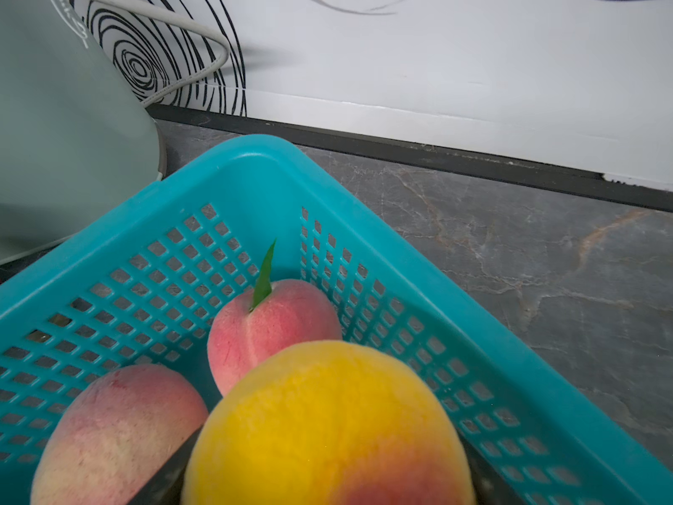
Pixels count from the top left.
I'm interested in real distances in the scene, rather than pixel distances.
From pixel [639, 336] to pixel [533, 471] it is 14.8 centimeters.
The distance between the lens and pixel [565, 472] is 9.8 centimeters.
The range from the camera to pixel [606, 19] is 20.9 centimeters.
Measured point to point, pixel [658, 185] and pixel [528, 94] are 14.4 centimeters apart.
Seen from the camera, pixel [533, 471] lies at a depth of 11.7 centimeters.
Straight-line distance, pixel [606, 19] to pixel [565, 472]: 27.5 centimeters.
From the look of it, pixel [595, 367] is 19.0 centimeters from the camera.
